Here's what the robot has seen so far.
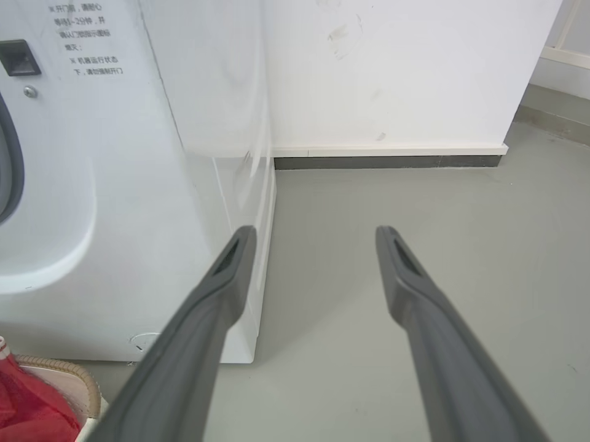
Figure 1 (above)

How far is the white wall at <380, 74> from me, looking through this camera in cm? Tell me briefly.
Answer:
Approximately 72.9 centimeters.
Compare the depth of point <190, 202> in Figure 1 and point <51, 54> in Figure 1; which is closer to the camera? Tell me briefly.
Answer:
The closer one is point <51, 54> in Figure 1.
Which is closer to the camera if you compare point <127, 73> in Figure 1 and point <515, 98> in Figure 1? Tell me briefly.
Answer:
Pretty sure it's point <127, 73> in Figure 1.
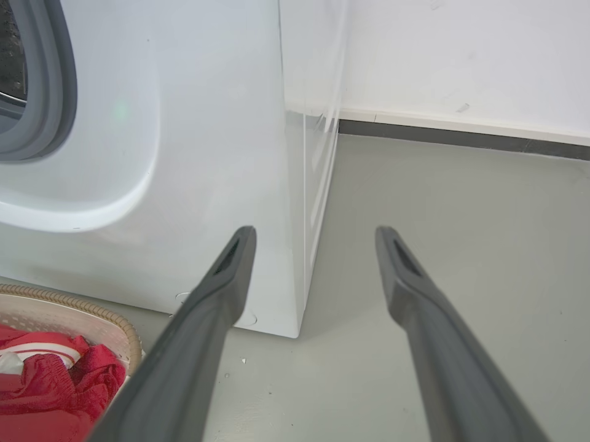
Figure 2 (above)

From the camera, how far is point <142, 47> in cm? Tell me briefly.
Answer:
Somewhere near 17.1 centimeters.
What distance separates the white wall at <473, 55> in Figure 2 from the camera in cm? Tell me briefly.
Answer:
It's roughly 62.2 centimeters from the lens.
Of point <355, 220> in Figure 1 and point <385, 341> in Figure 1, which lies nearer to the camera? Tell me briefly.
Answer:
point <385, 341> in Figure 1
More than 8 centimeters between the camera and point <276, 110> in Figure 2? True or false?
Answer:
True.
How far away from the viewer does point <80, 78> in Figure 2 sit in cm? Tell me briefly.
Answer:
Depth: 20.4 centimeters.
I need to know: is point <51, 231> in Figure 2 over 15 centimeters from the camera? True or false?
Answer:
True.
